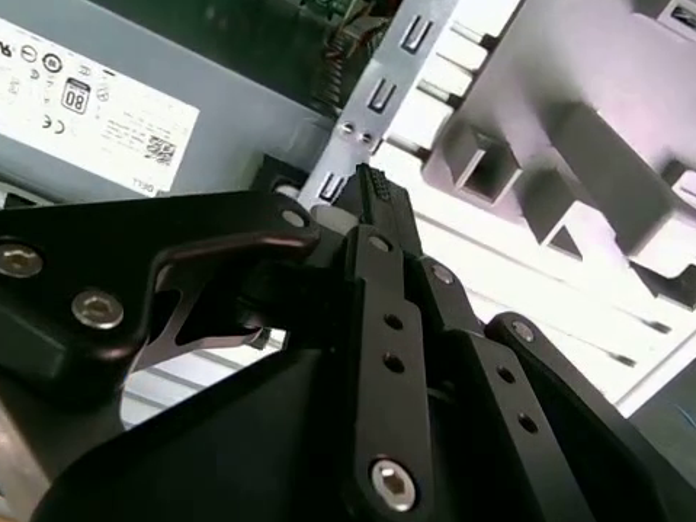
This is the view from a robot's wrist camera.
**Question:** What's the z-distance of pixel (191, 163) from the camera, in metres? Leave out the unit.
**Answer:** 0.22

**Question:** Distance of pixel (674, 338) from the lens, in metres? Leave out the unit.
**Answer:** 0.46

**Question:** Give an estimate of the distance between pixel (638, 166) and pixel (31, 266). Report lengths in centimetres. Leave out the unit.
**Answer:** 28

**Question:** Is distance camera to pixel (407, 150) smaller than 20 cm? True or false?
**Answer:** False.

